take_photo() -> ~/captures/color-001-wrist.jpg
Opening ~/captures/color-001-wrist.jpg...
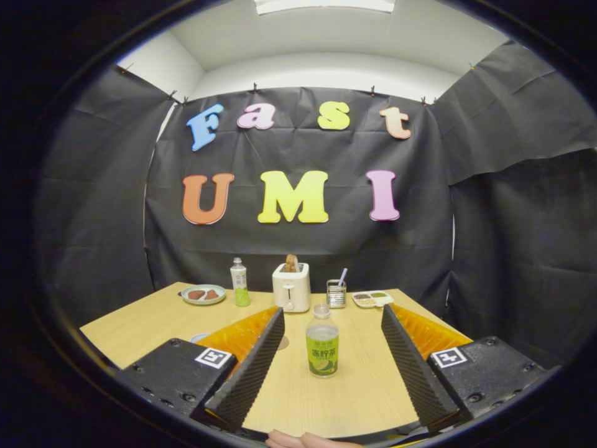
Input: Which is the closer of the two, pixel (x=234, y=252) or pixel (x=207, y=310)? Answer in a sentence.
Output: Pixel (x=207, y=310) is in front.
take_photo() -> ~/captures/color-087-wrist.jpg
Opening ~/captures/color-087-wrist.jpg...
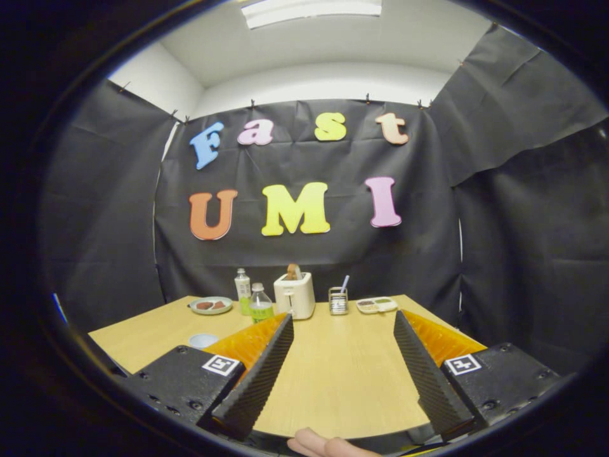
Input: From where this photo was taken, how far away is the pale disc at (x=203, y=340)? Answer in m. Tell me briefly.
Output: 0.375 meters, roughly.
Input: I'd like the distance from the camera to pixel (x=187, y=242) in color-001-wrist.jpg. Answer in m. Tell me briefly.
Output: 0.969 meters, roughly.
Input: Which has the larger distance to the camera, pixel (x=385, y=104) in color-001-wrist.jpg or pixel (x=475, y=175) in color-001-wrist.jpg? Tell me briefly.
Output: Pixel (x=385, y=104) in color-001-wrist.jpg, by depth.
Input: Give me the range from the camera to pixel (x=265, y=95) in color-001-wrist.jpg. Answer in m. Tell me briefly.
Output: Roughly 1.070 meters.
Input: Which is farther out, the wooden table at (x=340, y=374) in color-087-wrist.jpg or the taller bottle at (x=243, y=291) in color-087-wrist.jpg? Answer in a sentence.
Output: The farther one is the taller bottle.
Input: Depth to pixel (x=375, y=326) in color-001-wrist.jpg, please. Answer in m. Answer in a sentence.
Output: The depth is 0.491 meters.
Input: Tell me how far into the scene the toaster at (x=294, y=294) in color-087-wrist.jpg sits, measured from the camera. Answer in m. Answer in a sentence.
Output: I'd estimate 0.687 meters.
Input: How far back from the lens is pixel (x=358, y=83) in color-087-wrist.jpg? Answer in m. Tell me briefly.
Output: 1.152 meters from the camera.
